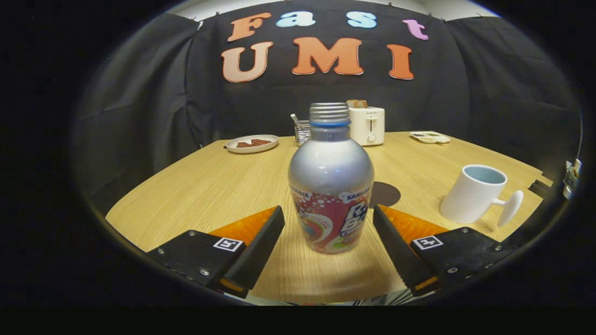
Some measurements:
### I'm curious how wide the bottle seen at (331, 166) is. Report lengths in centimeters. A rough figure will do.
Looks like 6 cm.

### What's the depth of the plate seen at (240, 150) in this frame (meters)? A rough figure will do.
Somewhere near 0.47 m.

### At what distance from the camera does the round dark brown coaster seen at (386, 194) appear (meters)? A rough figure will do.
0.24 m.

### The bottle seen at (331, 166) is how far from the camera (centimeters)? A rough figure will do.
Somewhere near 10 cm.

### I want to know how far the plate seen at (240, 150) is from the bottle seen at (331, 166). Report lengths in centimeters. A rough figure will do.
I'd say 44 cm.

